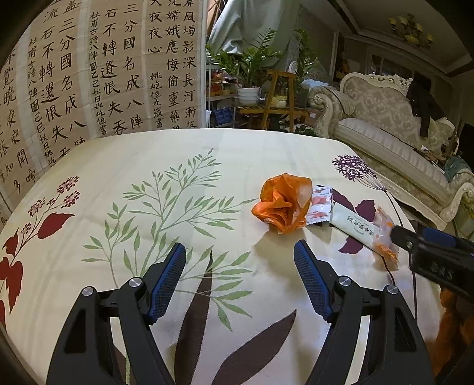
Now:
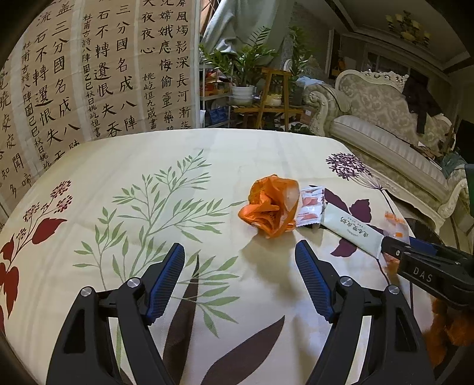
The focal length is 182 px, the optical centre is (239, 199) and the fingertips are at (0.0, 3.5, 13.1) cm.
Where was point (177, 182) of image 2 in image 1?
[188, 180]
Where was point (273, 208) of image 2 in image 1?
[286, 204]
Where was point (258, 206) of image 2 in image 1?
[271, 202]
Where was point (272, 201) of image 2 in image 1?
[284, 198]
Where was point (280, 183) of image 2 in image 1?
[293, 181]
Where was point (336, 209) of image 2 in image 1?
[343, 208]
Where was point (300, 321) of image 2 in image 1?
[309, 316]
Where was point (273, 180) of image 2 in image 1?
[286, 177]
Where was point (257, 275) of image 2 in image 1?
[268, 270]
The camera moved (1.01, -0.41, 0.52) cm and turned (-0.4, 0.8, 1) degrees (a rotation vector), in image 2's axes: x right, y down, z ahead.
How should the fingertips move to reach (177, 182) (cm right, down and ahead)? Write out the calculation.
Same point in image 1: (188, 180)
Lens distortion: small
With the camera's turn undone = (188, 180) rotated by (0.4, -0.8, -1) degrees = (185, 180)
Parallax in x = 185 − 177 = 8 px, too small to triangulate
Depth by eye ≈ 23.8 cm
Right of the camera ≈ -8.4 cm
Down from the camera ≈ -2.2 cm
From the fingertips = (right, down, depth) − fingertips = (-8.4, -2.2, 23.8) − (0.0, 3.5, 13.1) = (-8.4, -5.7, 10.7) cm
Between the fingers? no
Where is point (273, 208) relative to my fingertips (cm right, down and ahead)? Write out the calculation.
Same point in image 1: (286, 204)
Lens distortion: too large to triangulate
Depth by eye ≈ 14.7 cm
Right of the camera = (x − centre x) × depth / focal length = (273 − 239) × 14.7 / 182 = 2.7 cm
Down from the camera = (y − centre y) × depth / focal length = (208 − 199) × 14.7 / 182 = 0.7 cm
From the fingertips = (right, down, depth) − fingertips = (2.7, 0.7, 14.7) − (0.0, 3.5, 13.1) = (2.7, -2.8, 1.6) cm
Between the fingers? no
